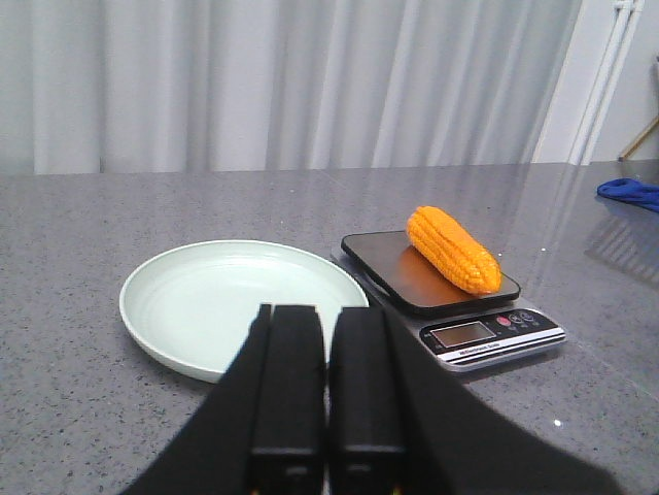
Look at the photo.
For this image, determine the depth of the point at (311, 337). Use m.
Estimated at 0.103 m.
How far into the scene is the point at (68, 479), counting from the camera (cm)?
I'd say 27.1 cm.
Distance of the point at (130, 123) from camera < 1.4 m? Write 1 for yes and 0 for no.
1
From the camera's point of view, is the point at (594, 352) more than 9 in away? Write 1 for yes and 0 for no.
1
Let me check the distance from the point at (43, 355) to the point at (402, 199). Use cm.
~54.0 cm
